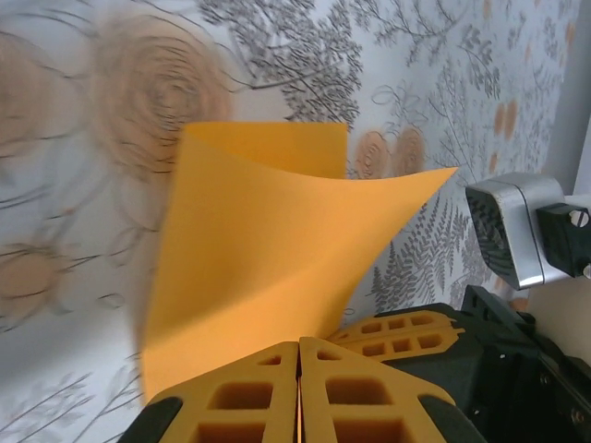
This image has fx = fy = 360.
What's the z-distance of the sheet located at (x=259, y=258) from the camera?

118 millimetres

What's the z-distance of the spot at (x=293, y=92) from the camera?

127 millimetres

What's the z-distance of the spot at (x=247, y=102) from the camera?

114 millimetres

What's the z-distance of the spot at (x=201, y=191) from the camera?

102 millimetres

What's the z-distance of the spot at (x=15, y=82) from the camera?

71 millimetres

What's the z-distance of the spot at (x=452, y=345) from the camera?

143 millimetres

